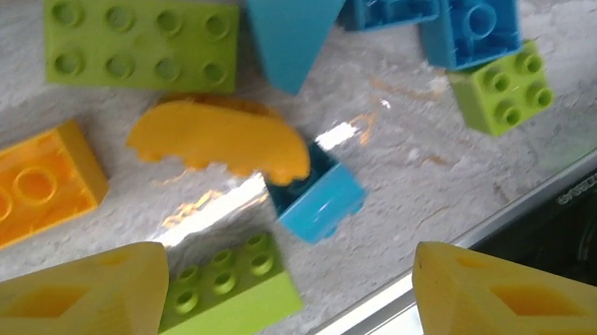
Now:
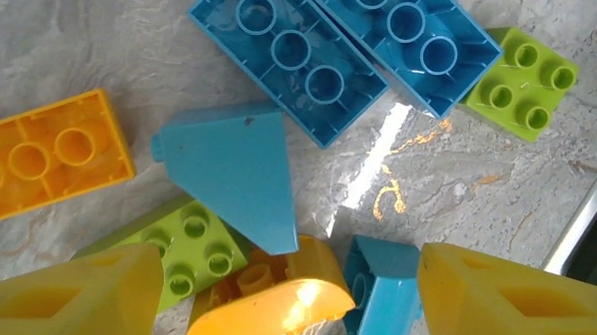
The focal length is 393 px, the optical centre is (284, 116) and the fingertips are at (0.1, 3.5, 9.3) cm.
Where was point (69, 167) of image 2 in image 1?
out of view
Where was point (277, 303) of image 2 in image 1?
[245, 132]
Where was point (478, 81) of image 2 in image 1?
[494, 60]
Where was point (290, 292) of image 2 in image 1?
[264, 127]
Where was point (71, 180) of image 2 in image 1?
out of view
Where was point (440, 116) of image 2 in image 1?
[455, 67]
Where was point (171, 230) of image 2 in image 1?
[187, 18]
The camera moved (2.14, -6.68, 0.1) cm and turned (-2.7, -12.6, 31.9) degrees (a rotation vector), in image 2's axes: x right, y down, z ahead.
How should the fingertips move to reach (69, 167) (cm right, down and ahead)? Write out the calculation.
In image 1: out of view, so can't triangulate
Depth ≈ 13.4 cm
Right of the camera = (x - centre x) * depth / focal length = (69 - 284) * 13.4 / 393 = -7.3 cm
Down from the camera = (y - centre y) * depth / focal length = (167 - 116) * 13.4 / 393 = 1.7 cm
From the fingertips = (right, down, depth) - fingertips = (-7.3, 1.7, 13.4) - (0.1, 3.5, 9.3) = (-7.4, -1.8, 4.1) cm
Would the fingertips close on that exact spot? no
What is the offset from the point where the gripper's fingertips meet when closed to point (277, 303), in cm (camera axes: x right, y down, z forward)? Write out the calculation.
In image 1: (245, 132)
Lens distortion: small
Corrected for the turn = (245, 132) rotated by (2.7, 12.6, -31.9) degrees = (337, 109)
Shift in y = 109 - 303 = -194 px
Pixels from centre = 109 - 116 = -7 px
Depth = (focal length * move down - pixels from centre * move ahead) / shift = (393 * (-6.68) - (-7) * 0.1) / (-194) = (-2625.24 - (-0.7)) / (-194) = -2624.54 / (-194) = 13.5 cm
Right of the camera = (x - centre x) * depth / focal length = (277 - 284) * 13.5 / 393 = -0.2 cm
Down from the camera = (y - centre y) * depth / focal length = (303 - 116) * 13.5 / 393 = 6.4 cm
From the fingertips = (right, down, depth) - fingertips = (-0.2, 6.4, 13.5) - (0.1, 3.5, 9.3) = (-0.3, 2.9, 4.2) cm
Would the fingertips close on that exact spot? no
